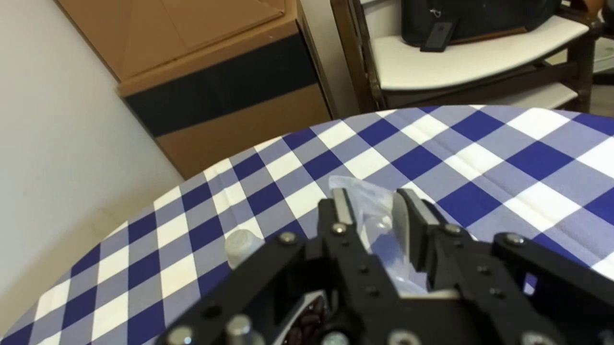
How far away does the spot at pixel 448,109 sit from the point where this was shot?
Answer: 47.1 centimetres
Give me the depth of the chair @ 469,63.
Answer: 86.5 centimetres
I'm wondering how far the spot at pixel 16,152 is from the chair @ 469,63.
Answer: 100.0 centimetres
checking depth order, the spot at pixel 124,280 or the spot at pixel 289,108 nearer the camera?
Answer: The spot at pixel 124,280
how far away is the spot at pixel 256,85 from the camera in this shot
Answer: 103.0 centimetres
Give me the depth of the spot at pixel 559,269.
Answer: 10.5 centimetres
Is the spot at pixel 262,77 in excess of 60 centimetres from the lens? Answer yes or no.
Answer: Yes
